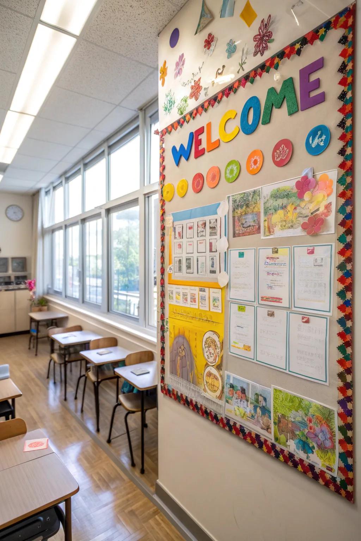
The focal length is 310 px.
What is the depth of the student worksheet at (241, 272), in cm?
149.0
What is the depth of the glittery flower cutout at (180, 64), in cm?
193.8
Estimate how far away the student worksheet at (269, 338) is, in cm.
134.8
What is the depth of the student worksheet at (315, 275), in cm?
119.5
